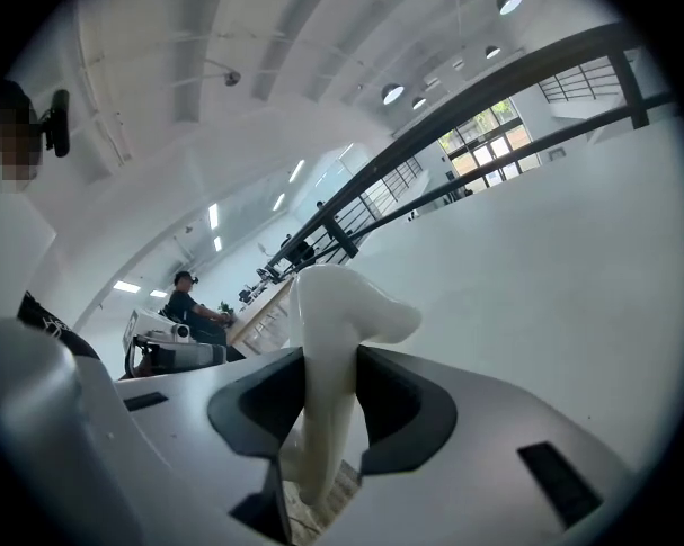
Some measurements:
Order point (304, 118) and the seated person at pixel (184, 293) by distance to the camera: which is closest?
=> Pretty sure it's the seated person at pixel (184, 293).
distance camera point (310, 198)
=> Estimated at 6.20 metres.
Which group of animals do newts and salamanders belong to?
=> Amphibians
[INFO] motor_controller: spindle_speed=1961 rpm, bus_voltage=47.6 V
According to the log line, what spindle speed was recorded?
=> The recorded spindle speed was 1961 rpm.
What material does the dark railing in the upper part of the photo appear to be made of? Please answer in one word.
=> Metal
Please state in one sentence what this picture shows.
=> A gripper with dark jaws holds a glossy white object inside a bright, white-walled indoor space where people are visible in the background.
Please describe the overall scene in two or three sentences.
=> The photo is a tilted, wide-angle view of a large, bright interior with white walls, hanging lamps and a dark railing. In the foreground, a gripper holds a shiny, pale object of irregular shape. In the background, a person in dark clothing sits near a long table, and tall windows let in daylight.
